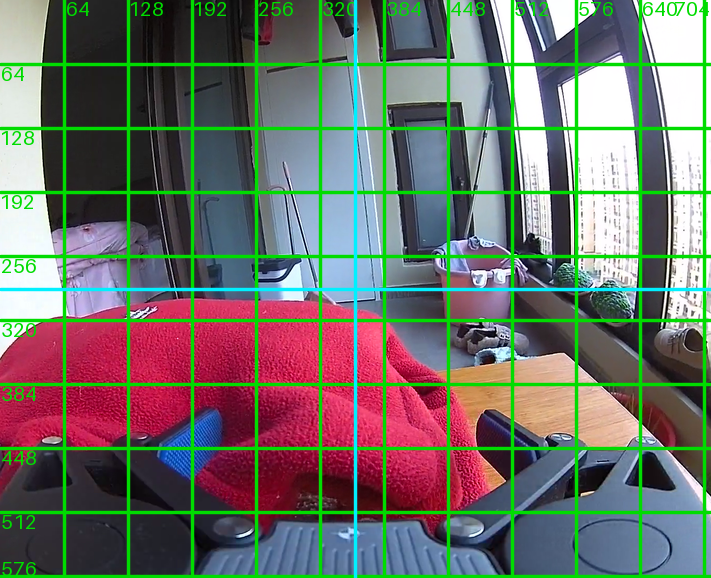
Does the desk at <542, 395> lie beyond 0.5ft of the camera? yes
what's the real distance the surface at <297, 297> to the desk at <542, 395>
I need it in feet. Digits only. 5.9
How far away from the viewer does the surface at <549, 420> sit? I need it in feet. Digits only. 0.8
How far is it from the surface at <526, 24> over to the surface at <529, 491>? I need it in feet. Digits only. 6.3
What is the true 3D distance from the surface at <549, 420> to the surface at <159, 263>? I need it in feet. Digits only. 7.6
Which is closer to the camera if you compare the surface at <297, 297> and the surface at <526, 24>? surface at <526, 24>
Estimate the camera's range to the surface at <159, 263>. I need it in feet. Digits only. 7.0
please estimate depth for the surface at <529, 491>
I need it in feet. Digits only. 0.2
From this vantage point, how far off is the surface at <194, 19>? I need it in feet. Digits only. 6.7
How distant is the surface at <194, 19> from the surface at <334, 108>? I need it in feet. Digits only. 4.1
